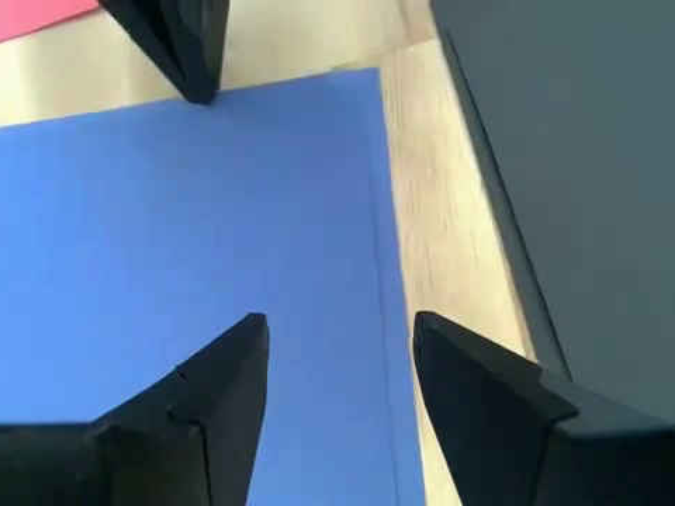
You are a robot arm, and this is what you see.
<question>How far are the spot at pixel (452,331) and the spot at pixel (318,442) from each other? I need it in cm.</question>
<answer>9.6 centimetres</answer>
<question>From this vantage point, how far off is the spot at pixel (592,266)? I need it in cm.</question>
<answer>16.5 centimetres</answer>
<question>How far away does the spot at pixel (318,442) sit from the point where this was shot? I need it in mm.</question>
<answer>168 millimetres</answer>
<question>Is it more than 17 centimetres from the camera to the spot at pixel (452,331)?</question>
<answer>no</answer>
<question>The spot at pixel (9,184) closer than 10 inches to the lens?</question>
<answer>yes</answer>
